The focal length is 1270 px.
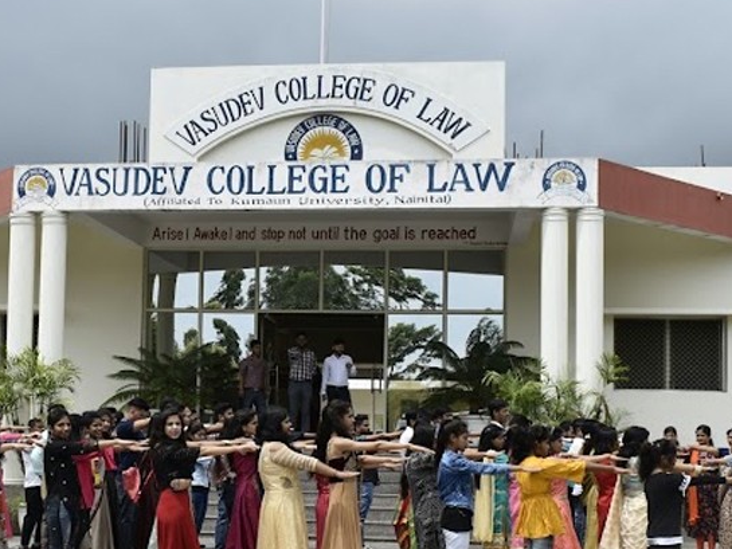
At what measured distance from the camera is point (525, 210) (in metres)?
15.1

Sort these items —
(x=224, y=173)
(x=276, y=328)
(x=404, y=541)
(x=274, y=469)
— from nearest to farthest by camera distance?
(x=274, y=469)
(x=404, y=541)
(x=224, y=173)
(x=276, y=328)

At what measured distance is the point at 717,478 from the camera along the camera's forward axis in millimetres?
8901

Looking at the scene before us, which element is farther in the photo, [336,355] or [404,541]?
[336,355]

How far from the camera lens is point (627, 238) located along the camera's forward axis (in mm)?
17442

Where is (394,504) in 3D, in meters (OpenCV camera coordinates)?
(0.33, 2.67, 14.72)

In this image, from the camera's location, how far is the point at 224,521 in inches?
438

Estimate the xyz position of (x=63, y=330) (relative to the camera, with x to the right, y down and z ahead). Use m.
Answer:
(-4.07, 0.76, 16.94)

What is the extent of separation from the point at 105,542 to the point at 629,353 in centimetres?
936

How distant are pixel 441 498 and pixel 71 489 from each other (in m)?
2.48

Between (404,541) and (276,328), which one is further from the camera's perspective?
(276,328)

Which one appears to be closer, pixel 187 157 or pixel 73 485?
pixel 73 485

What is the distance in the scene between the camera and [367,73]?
16587mm

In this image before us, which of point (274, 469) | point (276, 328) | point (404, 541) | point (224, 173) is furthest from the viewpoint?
point (276, 328)

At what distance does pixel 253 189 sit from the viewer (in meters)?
15.2

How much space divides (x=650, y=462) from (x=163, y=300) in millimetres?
11278

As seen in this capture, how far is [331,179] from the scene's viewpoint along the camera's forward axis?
49.4ft

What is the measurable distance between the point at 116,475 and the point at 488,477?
329 cm

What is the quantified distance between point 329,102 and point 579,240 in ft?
12.8

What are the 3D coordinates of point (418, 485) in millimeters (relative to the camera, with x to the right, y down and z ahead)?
(375, 1510, 9077)

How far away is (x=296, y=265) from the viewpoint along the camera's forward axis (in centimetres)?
1806

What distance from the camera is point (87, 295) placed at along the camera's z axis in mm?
18308

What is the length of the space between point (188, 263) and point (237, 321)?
43.4 inches
